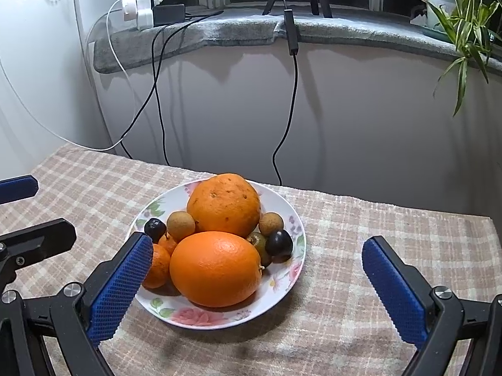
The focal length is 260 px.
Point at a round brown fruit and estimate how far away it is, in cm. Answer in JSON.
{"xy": [271, 223], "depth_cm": 23.4}
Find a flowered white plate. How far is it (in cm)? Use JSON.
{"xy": [164, 302], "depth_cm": 18.7}
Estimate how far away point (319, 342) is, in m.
0.171
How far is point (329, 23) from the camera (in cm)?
32.5
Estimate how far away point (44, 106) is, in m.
0.403
